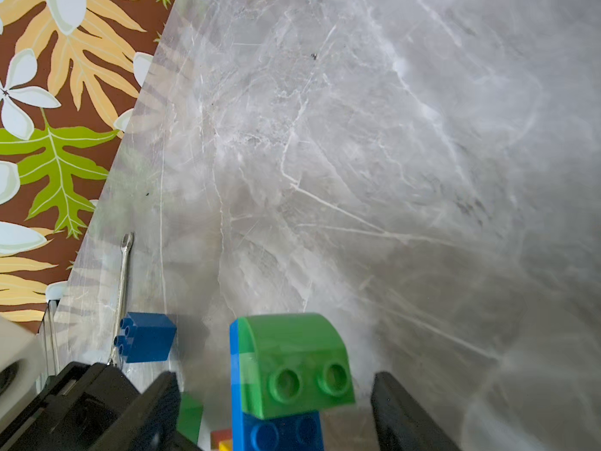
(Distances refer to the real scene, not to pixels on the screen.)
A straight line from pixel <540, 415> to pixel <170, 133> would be 0.434 meters long.
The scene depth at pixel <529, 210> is 0.132 meters.
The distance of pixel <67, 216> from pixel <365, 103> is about 0.656 meters.
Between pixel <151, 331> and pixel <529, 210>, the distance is 0.281 meters.
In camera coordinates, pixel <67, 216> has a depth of 0.572 meters.
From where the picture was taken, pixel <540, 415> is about 0.116 meters away.
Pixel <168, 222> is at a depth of 0.338 meters.
